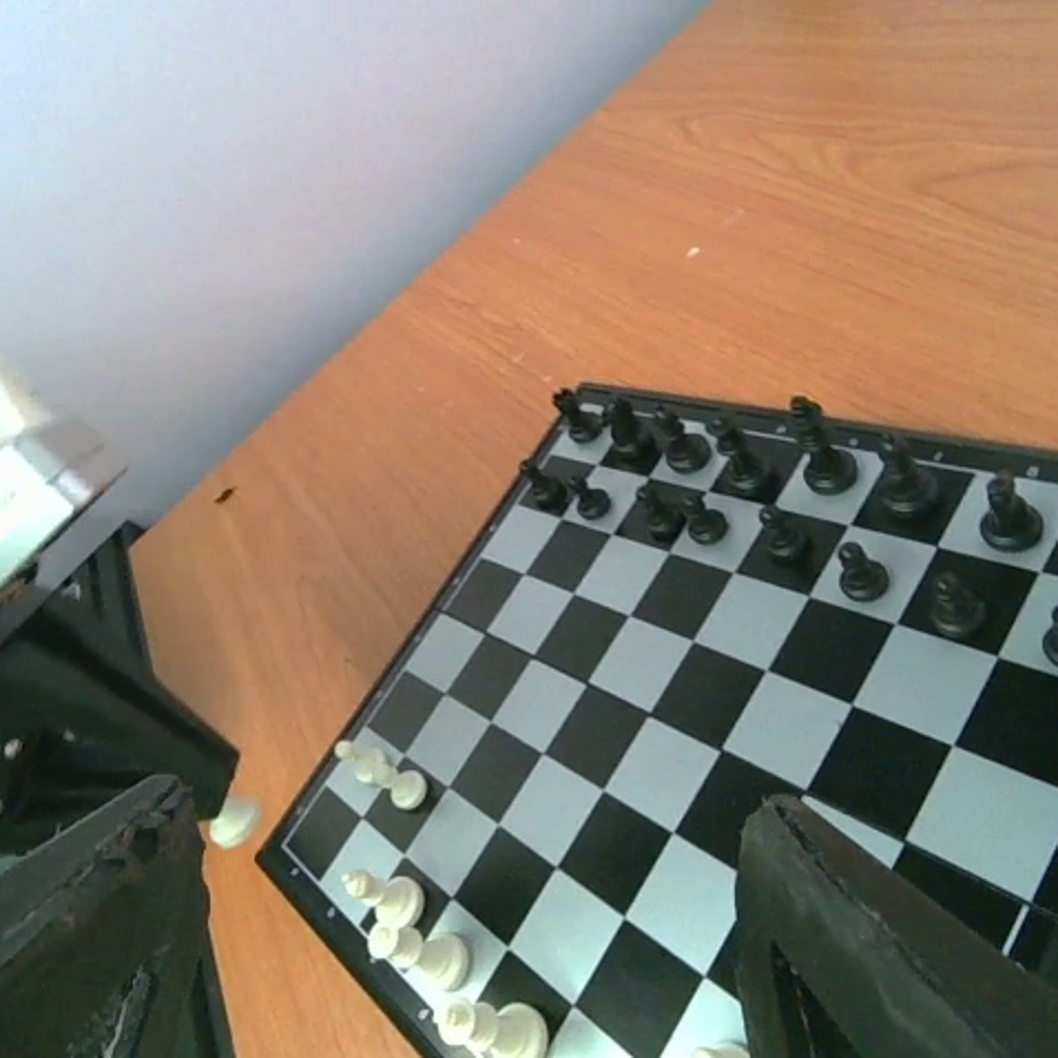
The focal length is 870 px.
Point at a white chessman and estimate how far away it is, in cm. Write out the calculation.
Pixel: (406, 786)
Endpoints: (341, 742), (424, 801)
Size in pixels = √((424 − 341)² + (801 − 742)²) = 102 px
Physical size ≈ 4.4 cm
Distance from the camera = focal length × physical size / size in pixels = 870 × 4.4 / 102 = 37.5 cm
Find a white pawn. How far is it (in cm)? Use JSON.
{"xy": [445, 961], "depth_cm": 29.8}
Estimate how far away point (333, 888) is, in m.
0.36
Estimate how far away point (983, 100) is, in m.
0.42
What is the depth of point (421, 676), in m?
0.40
